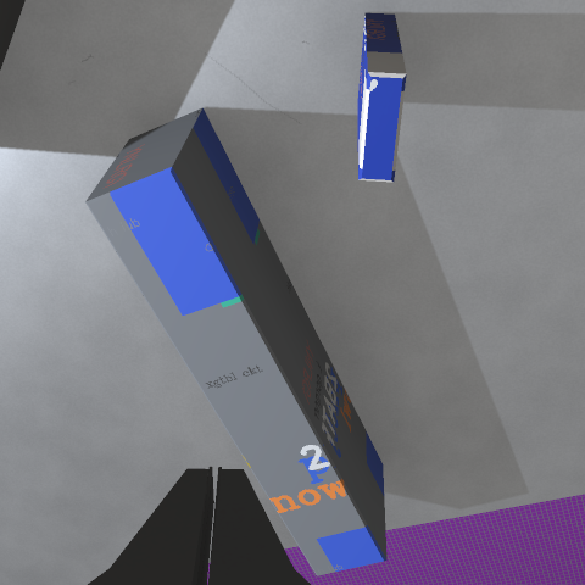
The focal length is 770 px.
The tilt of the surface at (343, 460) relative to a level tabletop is 90 degrees.
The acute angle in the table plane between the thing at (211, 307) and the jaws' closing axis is 65 degrees.
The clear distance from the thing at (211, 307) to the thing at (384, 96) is 0.05m.
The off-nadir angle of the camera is 32 degrees.
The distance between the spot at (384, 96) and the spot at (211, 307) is 0.08m.
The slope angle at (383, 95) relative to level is 0 degrees.
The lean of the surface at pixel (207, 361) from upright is 90 degrees.
